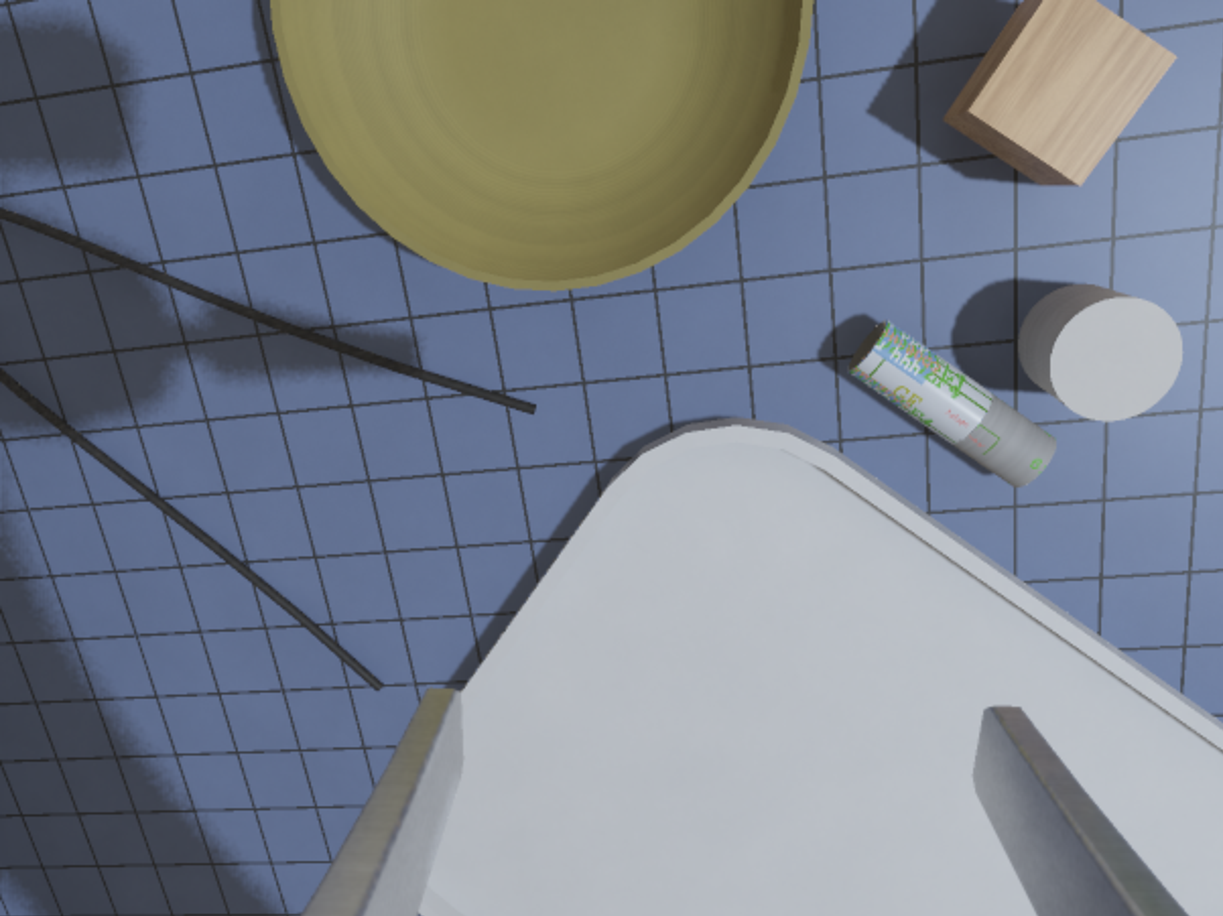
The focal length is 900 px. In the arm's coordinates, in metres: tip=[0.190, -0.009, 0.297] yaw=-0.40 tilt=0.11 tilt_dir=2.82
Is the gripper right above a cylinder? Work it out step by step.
Cylinder: pixel (1100, 350)
Spot straight below the gripper: (747, 373)
Gap right in the picture ~ 0.103 m
Gap up in the picture ~ 0.020 m
Picture right, in the arm's axes = (cos(yaw), sin(yaw)) = (cos(-0.40), sin(-0.40)) = (0.921, -0.389)
Picture up, in the arm's axes = (-sin(yaw), cos(yaw)) = (0.389, 0.921)
Move = gap right * picture right + gap up * picture up = 0.103 * (0.921, -0.389) + 0.020 * (0.389, 0.921) = (0.103, -0.022) m
Goal = tip + move = (0.190, -0.009) + (0.103, -0.022) = (0.293, -0.031) m
Distance to move = sqrt(0.103**2 + (-0.022)**2) = 0.105 m
Lined up (within 0.02 m)? 0.105 >= 0.02, so no
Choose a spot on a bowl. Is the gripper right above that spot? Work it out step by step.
Bowl: pixel (543, 122)
Spot straight below the gripper: (747, 373)
Gap right in the picture ~ -0.072 m
Gap up in the picture ~ 0.080 m
Picture right, in the arm's axes = (cos(yaw), sin(yaw)) = (cos(-0.40), sin(-0.40)) = (0.921, -0.389)
Picture up, in the arm's axes = (-sin(yaw), cos(yaw)) = (0.389, 0.921)
Move = gap right * picture right + gap up * picture up = -0.072 * (0.921, -0.389) + 0.080 * (0.389, 0.921) = (-0.035, 0.102) m
Goal = tip + move = (0.190, -0.009) + (-0.035, 0.102) = (0.155, 0.093) m
Distance to move = sqrt((-0.035)**2 + 0.102**2) = 0.108 m
Lined up (within 0.02 m)? 0.108 >= 0.02, so no
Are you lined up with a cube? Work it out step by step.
Cube: pixel (1059, 88)
Spot straight below the gripper: (747, 373)
Gap right in the picture ~ 0.079 m
Gap up in the picture ~ 0.091 m
Picture right, in the arm's axes = (cos(yaw), sin(yaw)) = (cos(-0.40), sin(-0.40)) = (0.921, -0.389)
Picture up, in the arm's axes = (-sin(yaw), cos(yaw)) = (0.389, 0.921)
Move = gap right * picture right + gap up * picture up = 0.079 * (0.921, -0.389) + 0.091 * (0.389, 0.921) = (0.108, 0.053) m
Goal = tip + move = (0.190, -0.009) + (0.108, 0.053) = (0.298, 0.044) m
Distance to move = sqrt(0.108**2 + 0.053**2) = 0.120 m
Lined up (within 0.02 m)? 0.120 >= 0.02, so no
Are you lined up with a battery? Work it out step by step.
Battery: pixel (951, 405)
Spot straight below the gripper: (747, 373)
Gap right in the picture ~ 0.066 m
Gap up in the picture ~ -0.002 m
Picture right, in the arm's axes = (cos(yaw), sin(yaw)) = (cos(-0.40), sin(-0.40)) = (0.921, -0.389)
Picture up, in the arm's axes = (-sin(yaw), cos(yaw)) = (0.389, 0.921)
Move = gap right * picture right + gap up * picture up = 0.066 * (0.921, -0.389) + (-0.002) * (0.389, 0.921) = (0.060, -0.028) m
Goal = tip + move = (0.190, -0.009) + (0.060, -0.028) = (0.250, -0.037) m
Distance to move = sqrt(0.060**2 + (-0.028)**2) = 0.066 m
Lined up (within 0.02 m)? 0.066 >= 0.02, so no
